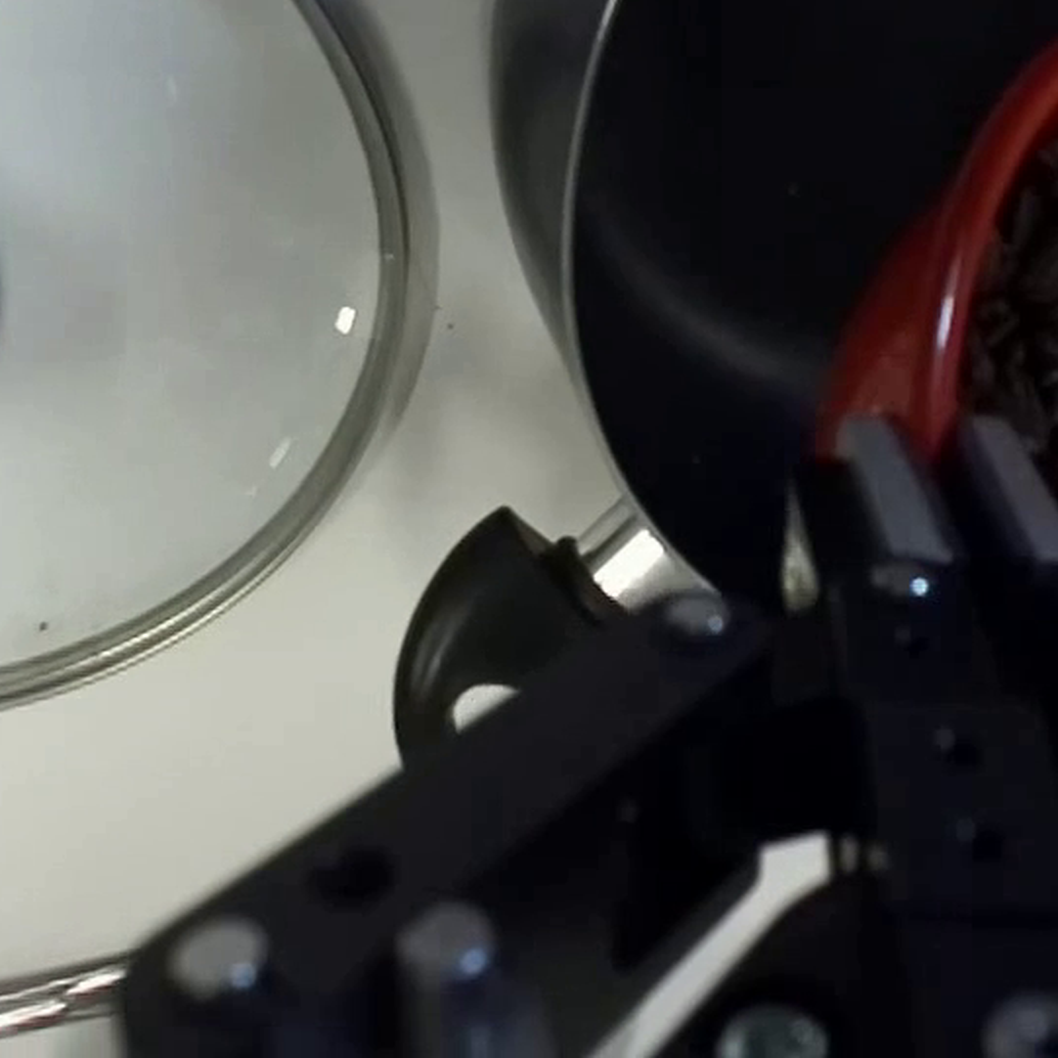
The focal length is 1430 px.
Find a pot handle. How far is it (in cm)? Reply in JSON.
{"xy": [525, 595], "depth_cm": 28.5}
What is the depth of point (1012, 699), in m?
0.10
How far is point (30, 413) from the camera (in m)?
0.34
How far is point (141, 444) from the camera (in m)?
0.36
